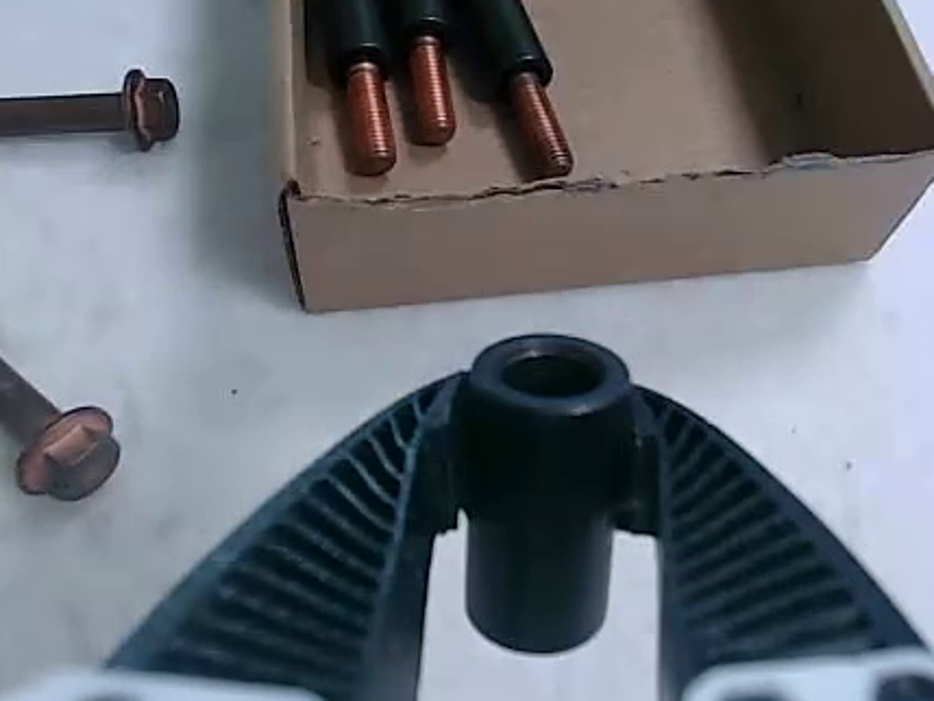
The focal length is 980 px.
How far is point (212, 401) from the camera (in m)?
0.218
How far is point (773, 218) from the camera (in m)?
0.235
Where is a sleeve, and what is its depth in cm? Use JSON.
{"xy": [549, 490], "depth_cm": 12.1}
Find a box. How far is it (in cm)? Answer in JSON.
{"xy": [591, 240], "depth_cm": 22.5}
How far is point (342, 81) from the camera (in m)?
0.264
